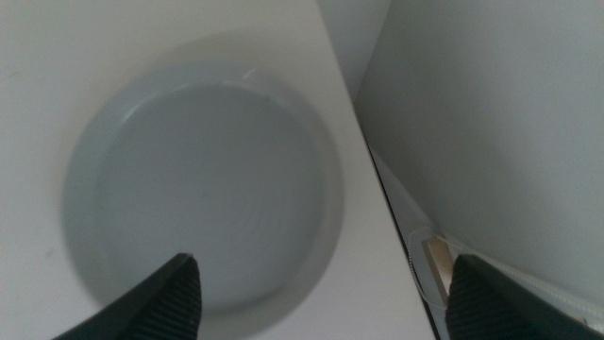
Query: Tell me if the surface at (355,37) is beyond 100 centimeters from the camera. Answer yes or no.
Result: no
Query: Tell me if the surface at (191,43) is beyond 78 centimeters from the camera. Answer yes or no.
Result: no
Query: Tell me if the surface at (80,26) is beyond 14 centimeters from the camera. Answer yes or no.
Result: yes
Query: Tell me if the surface at (493,246) is beyond 31 centimeters from the camera. Answer yes or no.
Result: yes
